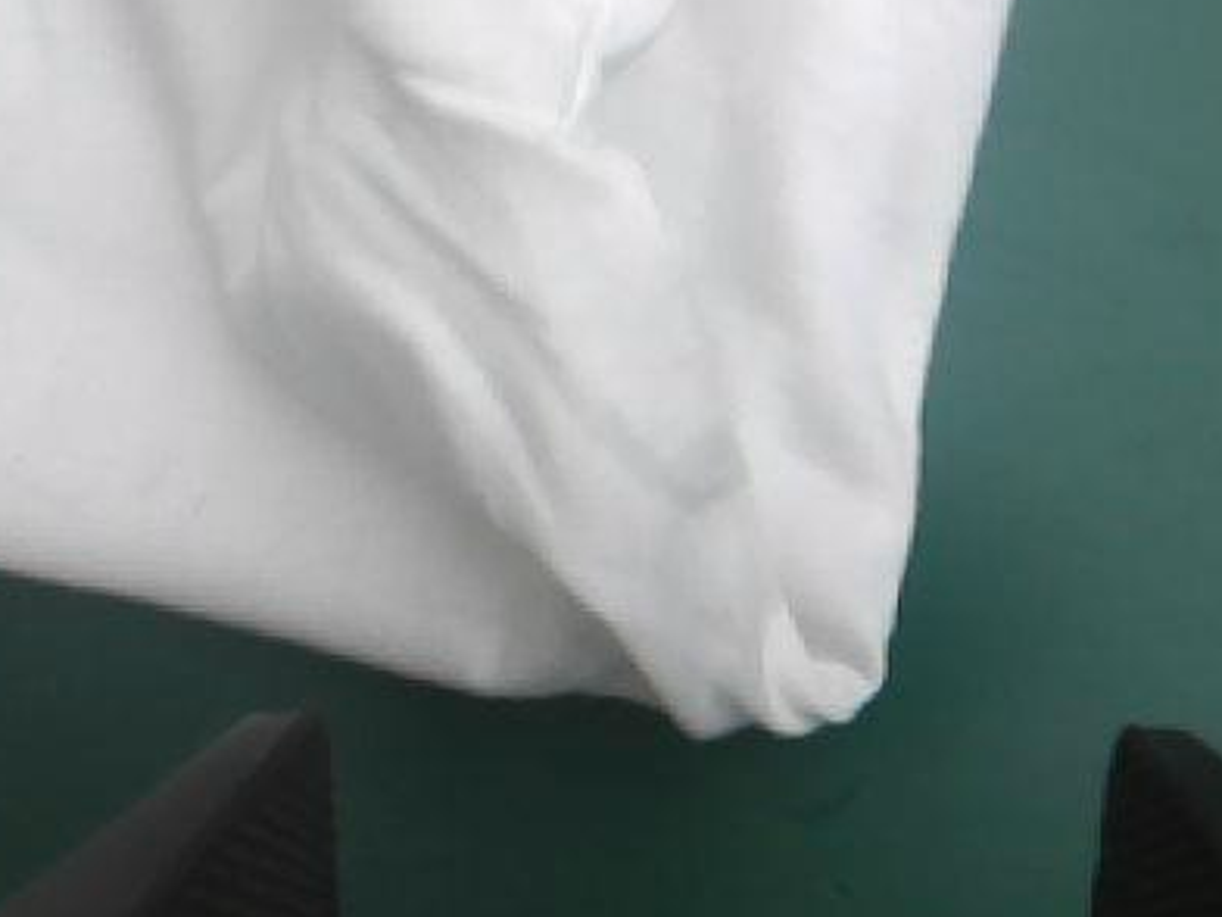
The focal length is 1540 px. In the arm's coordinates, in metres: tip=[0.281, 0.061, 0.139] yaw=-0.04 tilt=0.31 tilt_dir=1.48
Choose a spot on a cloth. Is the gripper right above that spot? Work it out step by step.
Cloth: at (341, 201)
Spot straight below the gripper: (704, 708)
Offset right in the picture ≈ -0.040 m
Offset up in the picture ≈ 0.052 m
Picture right, in the arm's axes = (cos(yaw), sin(yaw)) = (cos(-0.04), sin(-0.04)) = (0.999, -0.040)
Picture up, in the arm's axes = (-sin(yaw), cos(yaw)) = (0.040, 0.999)
Move = offset right × picture right + offset up × picture up = -0.040 × (0.999, -0.040) + 0.052 × (0.040, 0.999) = (-0.038, 0.054) m
New position = tip + move = (0.281, 0.061) + (-0.038, 0.054) = (0.243, 0.115) m
Length of the move = √((-0.038)² + 0.054²) = 0.066 m
Lined up (within 0.02 m)? 0.066 ≥ 0.02, so no
